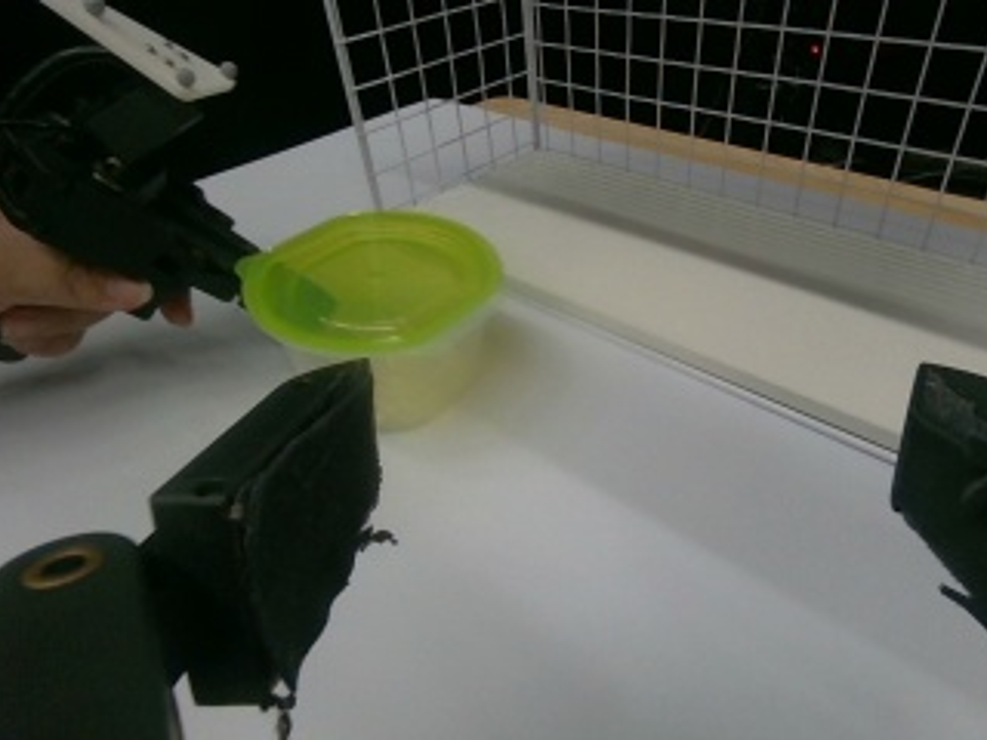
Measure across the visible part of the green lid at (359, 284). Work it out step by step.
Real size ≈ 11.2 cm
Endpoints: (246, 301), (499, 265)
Apparent size = √((499 − 246)² + (301 − 265)²) = 256 px
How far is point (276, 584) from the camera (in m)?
0.07
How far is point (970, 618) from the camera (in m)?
0.22
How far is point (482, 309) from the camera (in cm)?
29.4
